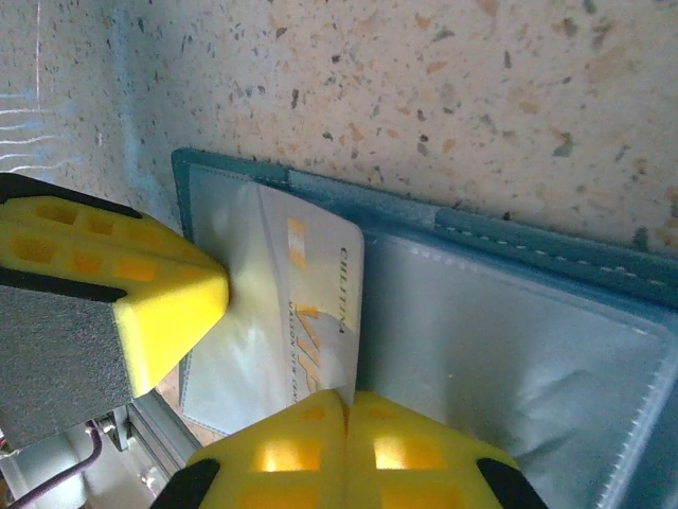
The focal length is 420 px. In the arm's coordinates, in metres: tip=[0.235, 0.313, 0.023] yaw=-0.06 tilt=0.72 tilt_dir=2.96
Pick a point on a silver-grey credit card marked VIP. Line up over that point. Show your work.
Silver-grey credit card marked VIP: pixel (318, 286)
Going straight down, the gripper lands at: (373, 390)
Gap right in the picture ~ -0.014 m
Gap up in the picture ~ 0.025 m
Picture right, in the arm's axes = (cos(yaw), sin(yaw)) = (cos(-0.06), sin(-0.06)) = (0.998, -0.060)
Picture up, in the arm's axes = (-sin(yaw), cos(yaw)) = (0.060, 0.998)
Move = gap right * picture right + gap up * picture up = -0.014 * (0.998, -0.060) + 0.025 * (0.060, 0.998) = (-0.012, 0.026) m
New position = tip + move = (0.235, 0.313) + (-0.012, 0.026) = (0.223, 0.339) m
Distance to move = sqrt((-0.012)**2 + 0.026**2) = 0.029 m
Lined up before the move (within 0.02 m)? 0.029 >= 0.02, so no
